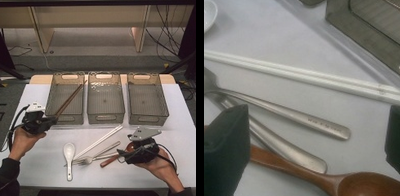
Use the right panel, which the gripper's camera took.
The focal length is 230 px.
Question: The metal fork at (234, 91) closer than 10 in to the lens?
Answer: Yep.

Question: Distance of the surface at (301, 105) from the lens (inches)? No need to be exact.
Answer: Approx. 8 in.

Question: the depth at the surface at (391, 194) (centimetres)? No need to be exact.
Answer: Approx. 15 cm.

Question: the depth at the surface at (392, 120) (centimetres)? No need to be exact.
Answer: Approx. 10 cm.

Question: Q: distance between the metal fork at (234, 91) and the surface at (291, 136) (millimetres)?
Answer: Approx. 67 mm.

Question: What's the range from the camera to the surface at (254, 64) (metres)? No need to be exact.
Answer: Approx. 0.23 m.

